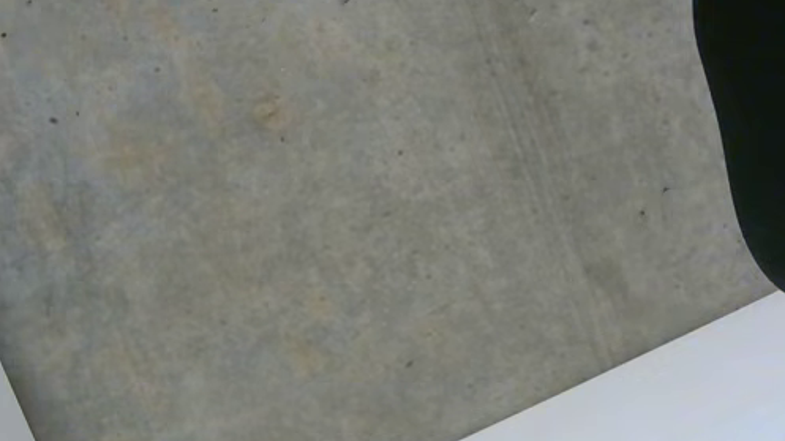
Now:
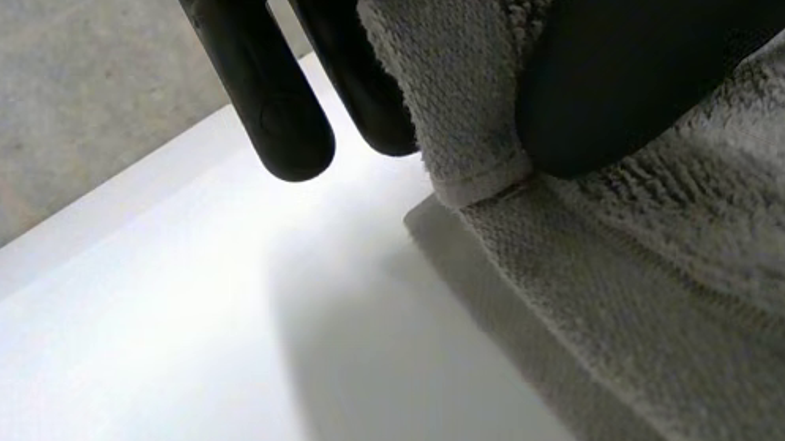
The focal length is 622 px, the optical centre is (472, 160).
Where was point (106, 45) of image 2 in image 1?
[287, 431]
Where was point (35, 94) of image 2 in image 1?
out of view
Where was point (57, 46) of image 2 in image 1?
[256, 429]
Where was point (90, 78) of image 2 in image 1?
out of view
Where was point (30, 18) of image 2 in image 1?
[245, 408]
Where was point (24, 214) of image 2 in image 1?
out of view
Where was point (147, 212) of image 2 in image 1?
out of view
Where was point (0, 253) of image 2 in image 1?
out of view
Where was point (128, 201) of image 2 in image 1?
out of view
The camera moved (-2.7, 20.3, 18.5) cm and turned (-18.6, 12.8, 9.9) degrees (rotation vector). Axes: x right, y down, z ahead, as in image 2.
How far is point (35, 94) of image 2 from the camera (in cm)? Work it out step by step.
Same point in image 1: out of view, so can't triangulate
Estimated depth: about 46.2 cm
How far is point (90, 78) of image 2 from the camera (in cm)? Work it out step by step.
Same point in image 1: out of view, so can't triangulate
Estimated depth: about 47.4 cm
